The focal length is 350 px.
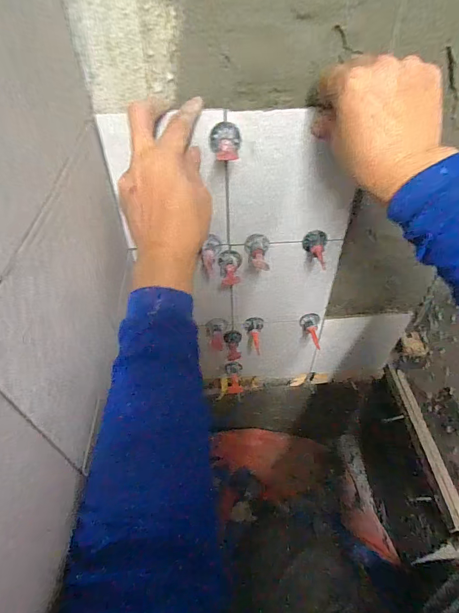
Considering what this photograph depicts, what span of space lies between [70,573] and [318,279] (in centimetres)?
43.4

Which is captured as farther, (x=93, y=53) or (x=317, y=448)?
(x=317, y=448)

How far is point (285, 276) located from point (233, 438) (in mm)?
535

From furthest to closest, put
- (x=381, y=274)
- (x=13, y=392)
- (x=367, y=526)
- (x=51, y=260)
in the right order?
(x=367, y=526)
(x=381, y=274)
(x=51, y=260)
(x=13, y=392)

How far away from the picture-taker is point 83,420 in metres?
0.267

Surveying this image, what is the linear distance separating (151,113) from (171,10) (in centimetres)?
8.9

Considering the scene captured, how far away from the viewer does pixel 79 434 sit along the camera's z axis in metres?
0.258

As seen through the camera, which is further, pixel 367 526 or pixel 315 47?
pixel 367 526

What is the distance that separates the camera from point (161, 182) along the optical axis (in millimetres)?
309

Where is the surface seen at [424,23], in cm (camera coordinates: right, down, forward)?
(17.7, -25.0, 34.4)

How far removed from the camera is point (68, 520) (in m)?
0.222

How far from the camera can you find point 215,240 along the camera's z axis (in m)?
0.456

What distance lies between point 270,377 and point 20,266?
553mm

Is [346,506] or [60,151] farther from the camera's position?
[346,506]

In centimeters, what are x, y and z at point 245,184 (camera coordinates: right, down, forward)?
(1.9, -13.4, 41.7)

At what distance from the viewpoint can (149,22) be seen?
13.32 inches

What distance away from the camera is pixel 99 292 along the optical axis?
329 mm

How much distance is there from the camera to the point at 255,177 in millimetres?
412

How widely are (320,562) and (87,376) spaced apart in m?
0.827

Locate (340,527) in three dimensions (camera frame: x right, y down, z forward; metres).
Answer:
(0.281, 0.556, 0.809)

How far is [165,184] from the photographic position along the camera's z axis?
310 millimetres

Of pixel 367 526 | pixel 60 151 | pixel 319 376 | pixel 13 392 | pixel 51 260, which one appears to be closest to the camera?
pixel 13 392

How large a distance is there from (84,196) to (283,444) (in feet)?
2.557
